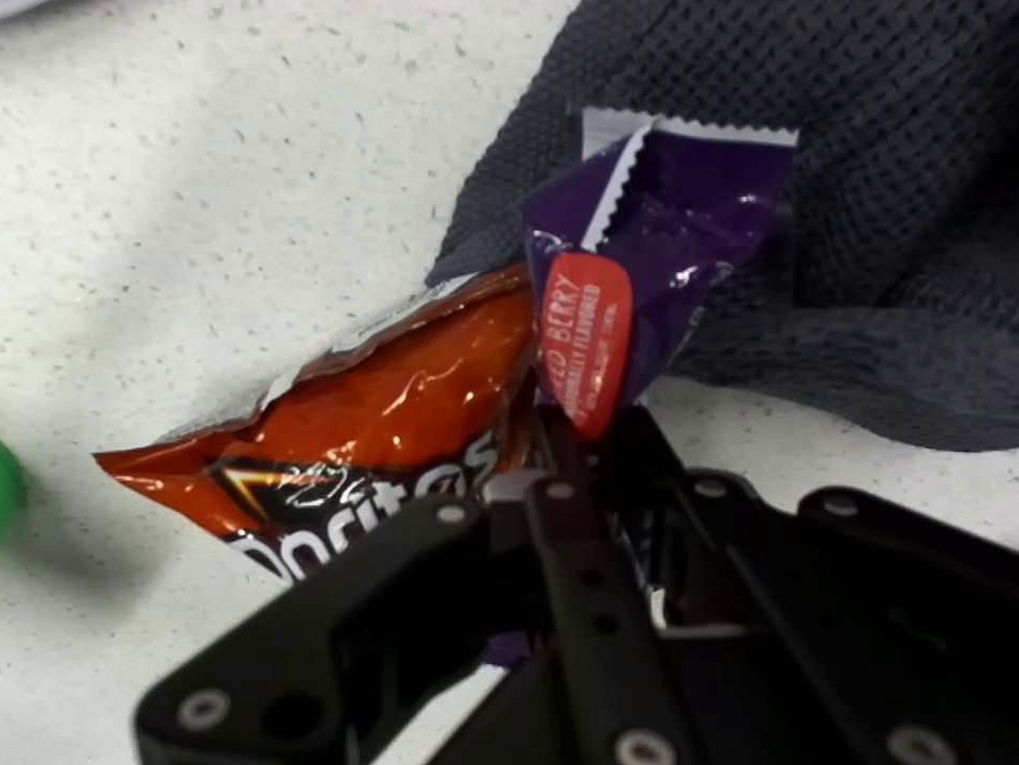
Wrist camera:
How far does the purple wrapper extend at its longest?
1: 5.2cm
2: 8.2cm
1
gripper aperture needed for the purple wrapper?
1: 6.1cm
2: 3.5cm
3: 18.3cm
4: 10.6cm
2
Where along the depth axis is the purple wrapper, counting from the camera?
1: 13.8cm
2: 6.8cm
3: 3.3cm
1
